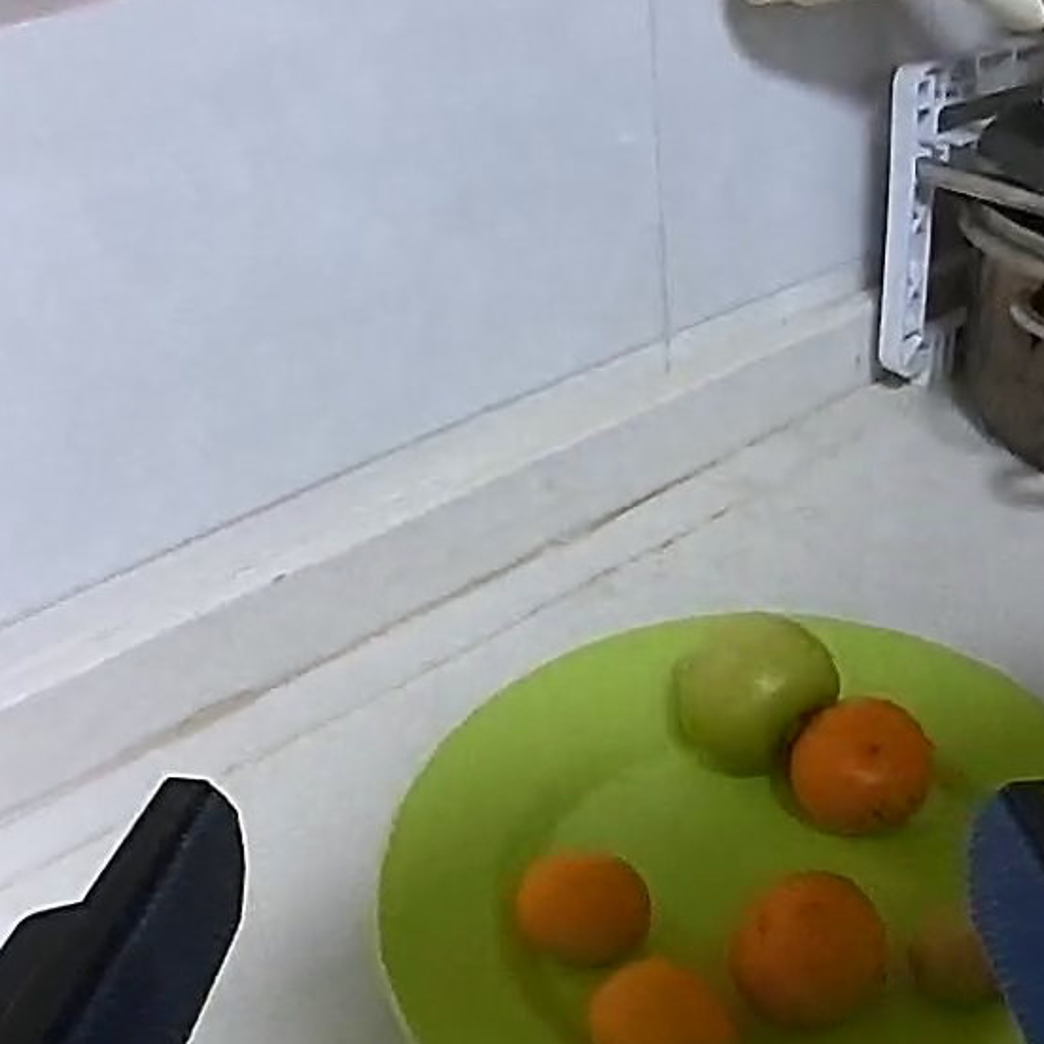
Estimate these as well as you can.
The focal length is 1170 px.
Would you say the green apple at (761, 678) is farther from the viewer than the dish rack at (939, 106), or closer to the viewer?

closer

Moving the dish rack at (939, 106) toward the green apple at (761, 678): up or down, as seen in the picture?

down

To get to the dish rack at (939, 106) in this view, which way must the green apple at (761, 678) slide, left or right?

right

Is the green apple at (761, 678) under 10 cm wide? Yes or no?

Yes.

